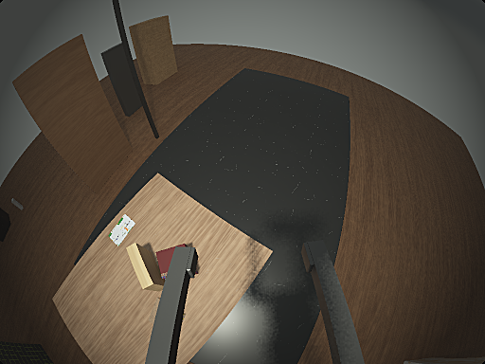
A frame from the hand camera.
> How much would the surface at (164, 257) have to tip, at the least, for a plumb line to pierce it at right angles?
0 deg.
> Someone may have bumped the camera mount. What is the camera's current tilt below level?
56 deg.
